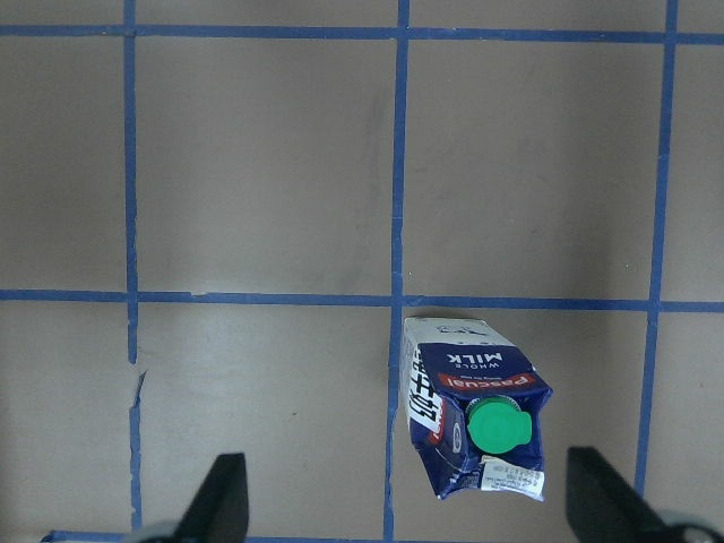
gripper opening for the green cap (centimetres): 3.6
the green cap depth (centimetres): 29.7
